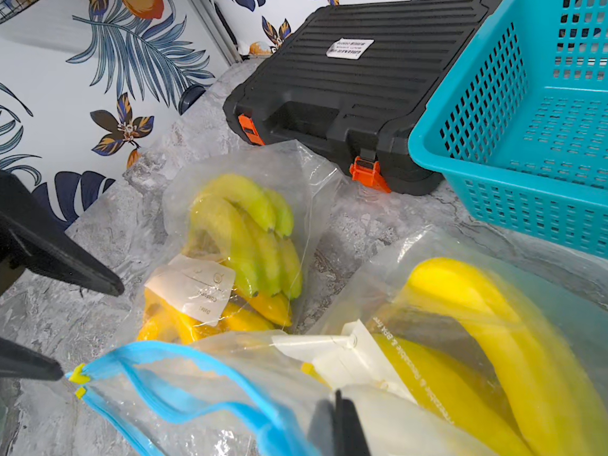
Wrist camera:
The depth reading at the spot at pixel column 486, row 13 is 39.6 centimetres.
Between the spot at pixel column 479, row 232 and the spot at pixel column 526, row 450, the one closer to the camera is the spot at pixel column 526, row 450.
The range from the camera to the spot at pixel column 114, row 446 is 38.6 centimetres.
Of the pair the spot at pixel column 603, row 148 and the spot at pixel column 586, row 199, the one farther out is the spot at pixel column 603, row 148.
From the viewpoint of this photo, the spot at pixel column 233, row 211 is 37.7 centimetres away.
